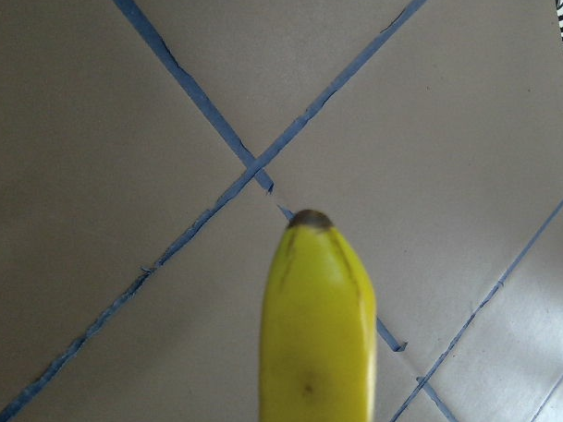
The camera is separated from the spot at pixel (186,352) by 13.7 inches.
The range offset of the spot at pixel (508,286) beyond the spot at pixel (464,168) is 5.1 inches.
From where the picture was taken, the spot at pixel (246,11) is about 11.8 inches away.
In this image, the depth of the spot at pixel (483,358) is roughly 24.5 inches.
